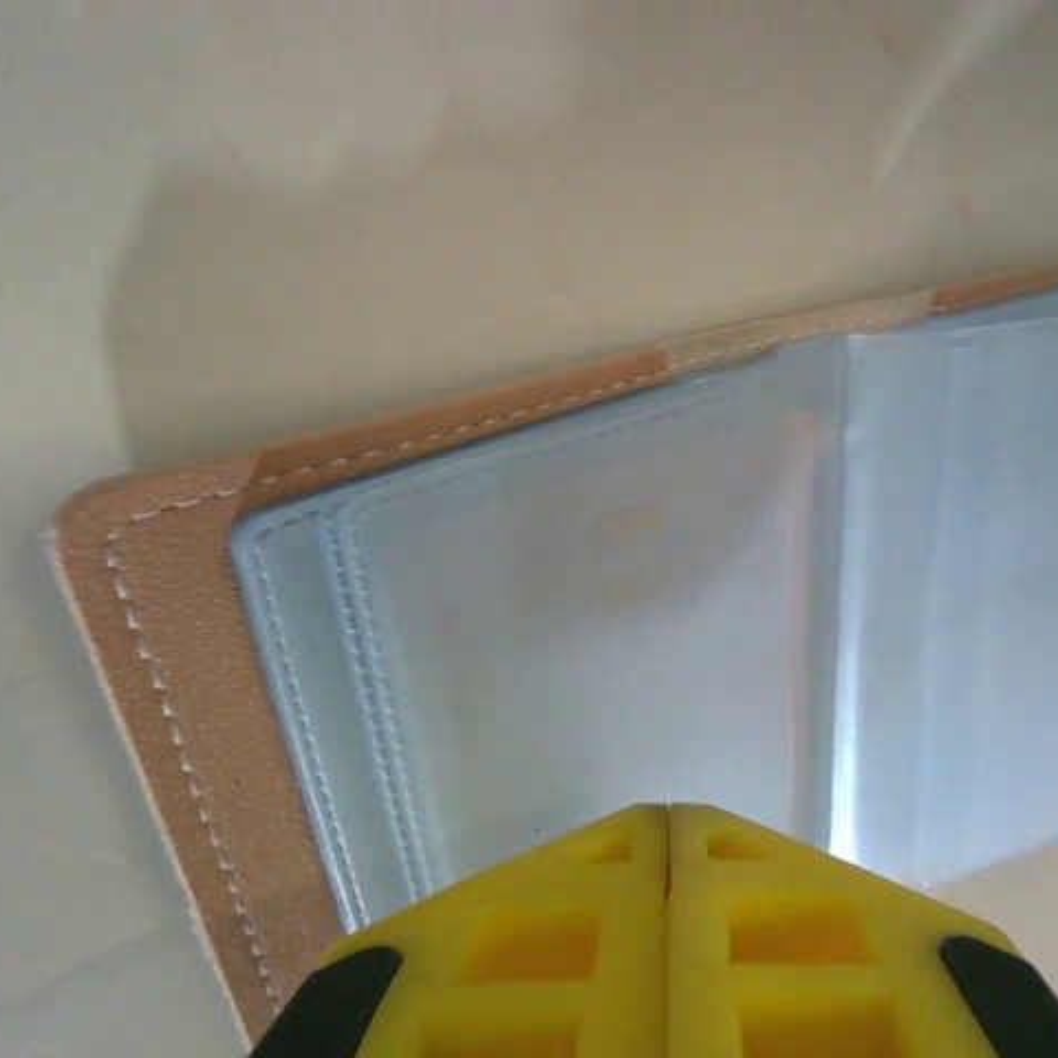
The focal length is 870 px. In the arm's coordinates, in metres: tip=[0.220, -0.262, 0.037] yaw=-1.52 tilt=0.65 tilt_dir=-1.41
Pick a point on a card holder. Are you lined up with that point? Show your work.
Card holder: pixel (838, 589)
Spot straight below the gripper: (590, 776)
Gap right in the picture ≈ 0.041 m
Gap up in the picture ≈ 0.013 m
Picture right, in the arm's axes = (cos(yaw), sin(yaw)) = (cos(-1.52), sin(-1.52)) = (0.051, -0.999)
Picture up, in the arm's axes = (-sin(yaw), cos(yaw)) = (0.999, 0.051)
Move = gap right × picture right + gap up × picture up = 0.041 × (0.051, -0.999) + 0.013 × (0.999, 0.051) = (0.015, -0.040) m
New position = tip + move = (0.220, -0.262) + (0.015, -0.040) = (0.235, -0.302) m
Length of the move = √(0.015² + (-0.040)²) = 0.043 m
Lined up (within 0.02 m)? 0.043 ≥ 0.02, so no
